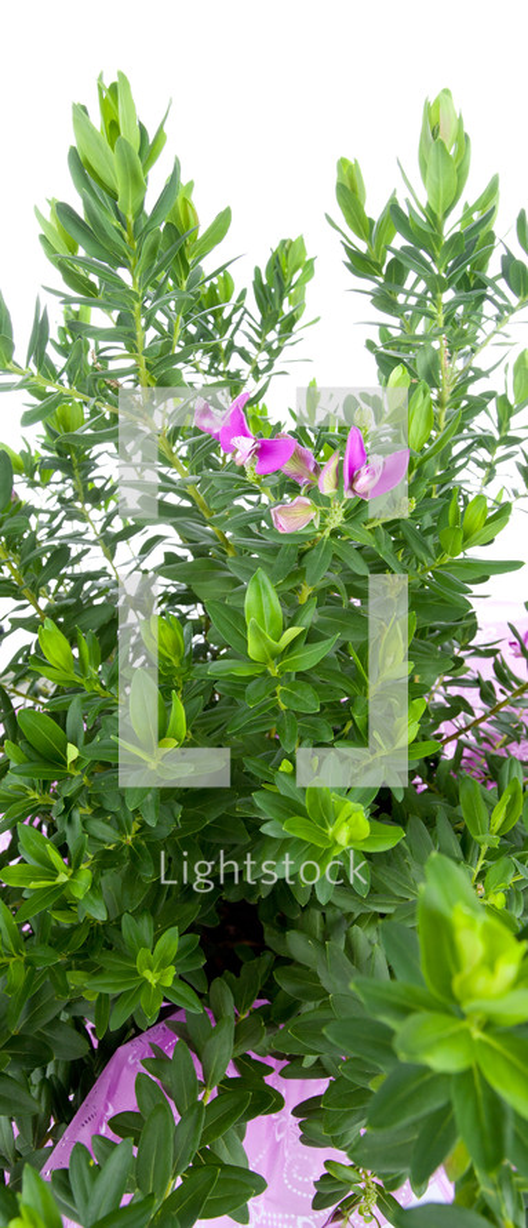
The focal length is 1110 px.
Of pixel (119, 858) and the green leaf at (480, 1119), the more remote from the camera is pixel (119, 858).
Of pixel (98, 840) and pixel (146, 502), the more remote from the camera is pixel (146, 502).
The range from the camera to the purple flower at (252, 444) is 13.9 in.
